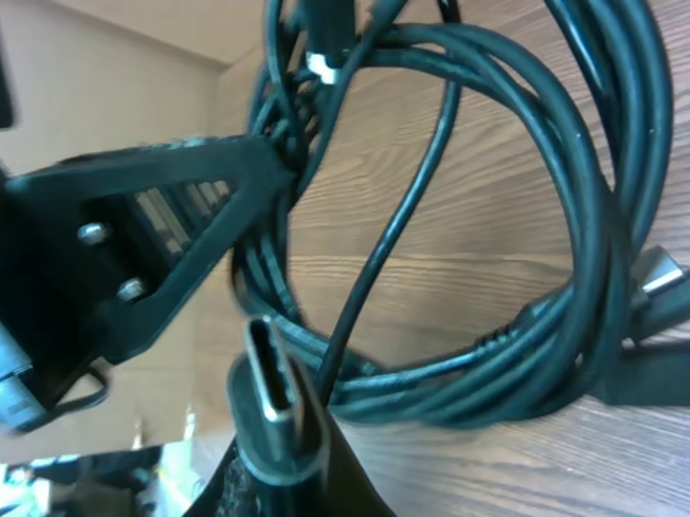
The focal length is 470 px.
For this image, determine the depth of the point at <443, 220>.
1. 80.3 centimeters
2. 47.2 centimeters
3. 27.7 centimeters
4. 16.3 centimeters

2

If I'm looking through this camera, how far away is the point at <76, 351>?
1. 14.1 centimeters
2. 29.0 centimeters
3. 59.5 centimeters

1

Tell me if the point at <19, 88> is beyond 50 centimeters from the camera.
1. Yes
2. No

1

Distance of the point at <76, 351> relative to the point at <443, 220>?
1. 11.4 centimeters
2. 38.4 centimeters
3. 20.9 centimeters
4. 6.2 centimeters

2

